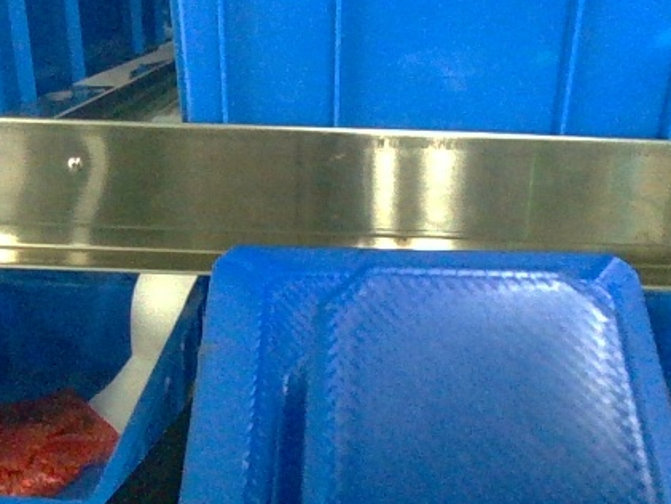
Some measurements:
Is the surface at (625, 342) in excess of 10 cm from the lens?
No
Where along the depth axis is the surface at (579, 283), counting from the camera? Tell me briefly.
6.8 cm.
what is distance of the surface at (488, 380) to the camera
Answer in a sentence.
It's about 6.5 cm away.
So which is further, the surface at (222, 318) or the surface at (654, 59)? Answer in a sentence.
I think the surface at (654, 59).
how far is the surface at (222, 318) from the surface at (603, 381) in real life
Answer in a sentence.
It's about 3.9 cm.
